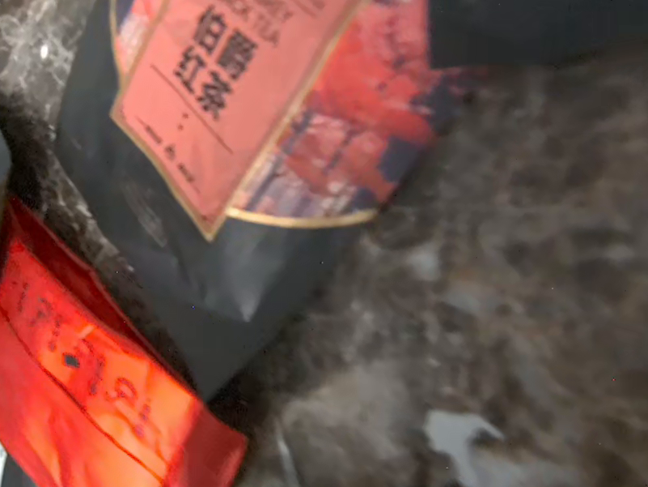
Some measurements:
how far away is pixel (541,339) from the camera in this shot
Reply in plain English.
Approximately 82mm.

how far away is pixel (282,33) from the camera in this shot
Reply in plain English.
Approximately 91mm.

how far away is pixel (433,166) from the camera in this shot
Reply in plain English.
Approximately 86mm.

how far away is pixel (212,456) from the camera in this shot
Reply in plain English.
Approximately 98mm.

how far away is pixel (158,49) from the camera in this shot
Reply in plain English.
Approximately 105mm.

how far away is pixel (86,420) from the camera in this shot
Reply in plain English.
Approximately 111mm.

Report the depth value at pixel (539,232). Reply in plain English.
About 80mm from the camera.

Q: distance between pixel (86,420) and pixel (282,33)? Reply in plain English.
About 84mm apart.

